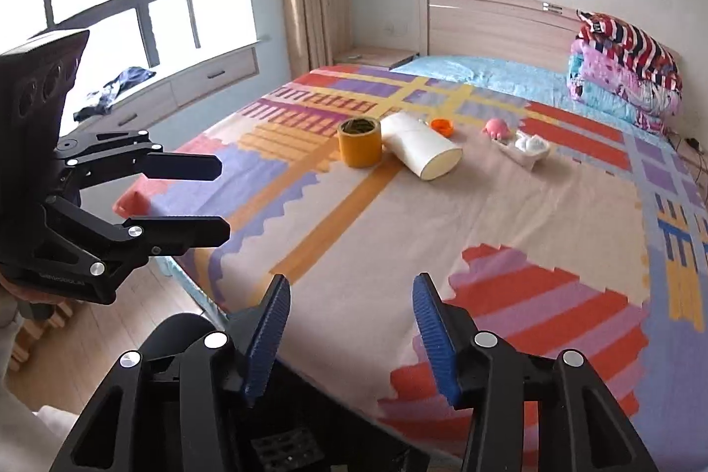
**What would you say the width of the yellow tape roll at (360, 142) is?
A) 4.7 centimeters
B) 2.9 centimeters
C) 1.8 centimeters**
A) 4.7 centimeters

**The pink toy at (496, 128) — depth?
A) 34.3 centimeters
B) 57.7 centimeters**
A) 34.3 centimeters

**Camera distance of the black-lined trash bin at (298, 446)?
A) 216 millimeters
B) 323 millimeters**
B) 323 millimeters

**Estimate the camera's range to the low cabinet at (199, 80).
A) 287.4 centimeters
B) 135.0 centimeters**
B) 135.0 centimeters

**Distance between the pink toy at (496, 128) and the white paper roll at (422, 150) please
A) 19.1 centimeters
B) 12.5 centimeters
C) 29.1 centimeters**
B) 12.5 centimeters

